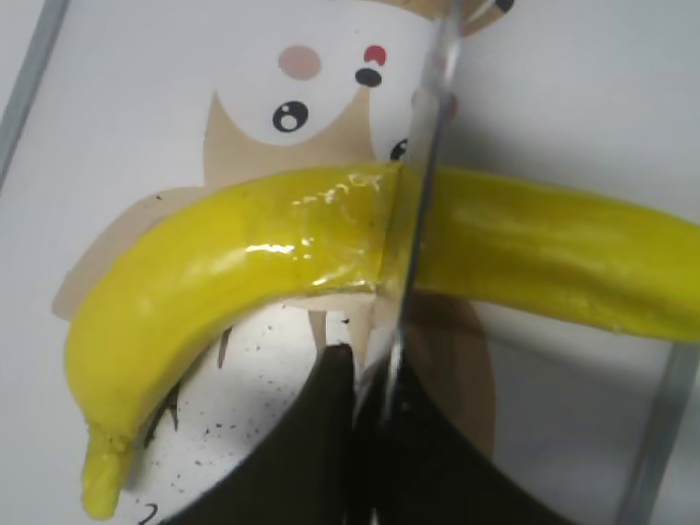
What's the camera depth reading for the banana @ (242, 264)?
About 112 millimeters.
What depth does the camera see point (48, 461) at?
148 millimeters.
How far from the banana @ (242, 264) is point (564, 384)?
Estimated: 88 millimeters.
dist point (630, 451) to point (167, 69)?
Estimated: 158 millimeters.
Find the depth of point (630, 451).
Around 138 millimeters.
